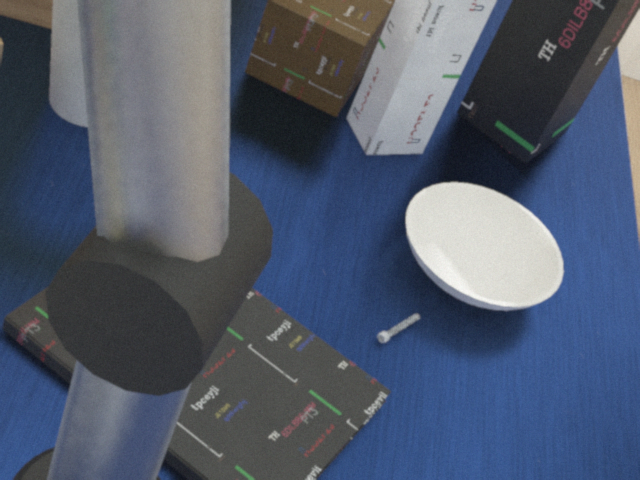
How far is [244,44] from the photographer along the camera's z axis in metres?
0.823

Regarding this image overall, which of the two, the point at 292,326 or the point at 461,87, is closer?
the point at 292,326

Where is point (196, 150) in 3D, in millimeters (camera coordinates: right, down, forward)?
(-36, -26, 331)

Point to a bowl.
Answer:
[483, 246]

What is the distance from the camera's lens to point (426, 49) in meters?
0.718

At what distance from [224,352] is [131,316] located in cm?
24.9

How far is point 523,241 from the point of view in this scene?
740 mm

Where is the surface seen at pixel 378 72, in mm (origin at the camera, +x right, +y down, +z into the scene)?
(39, -112, 753)

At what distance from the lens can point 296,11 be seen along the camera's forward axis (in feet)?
2.477

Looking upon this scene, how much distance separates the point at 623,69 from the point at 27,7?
206.3cm

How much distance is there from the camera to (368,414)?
60.3cm

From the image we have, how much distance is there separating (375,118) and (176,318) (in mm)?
432

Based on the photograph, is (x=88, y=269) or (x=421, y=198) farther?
(x=421, y=198)

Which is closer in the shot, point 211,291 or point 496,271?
point 211,291

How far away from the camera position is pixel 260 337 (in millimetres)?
618

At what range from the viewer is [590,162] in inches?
33.54

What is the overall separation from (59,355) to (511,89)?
39.4 cm

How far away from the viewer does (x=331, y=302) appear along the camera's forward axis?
66.7 cm
